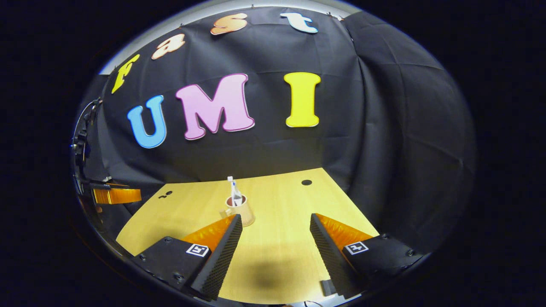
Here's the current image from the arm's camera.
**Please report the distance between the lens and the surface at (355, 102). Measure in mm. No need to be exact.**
603mm.

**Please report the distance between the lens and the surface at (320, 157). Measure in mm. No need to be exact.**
750mm.

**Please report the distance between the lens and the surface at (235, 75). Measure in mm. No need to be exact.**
494mm.

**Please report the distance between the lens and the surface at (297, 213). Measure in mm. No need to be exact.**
463mm.

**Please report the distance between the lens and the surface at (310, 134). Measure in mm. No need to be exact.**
675mm.

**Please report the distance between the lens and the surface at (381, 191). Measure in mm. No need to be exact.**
544mm.

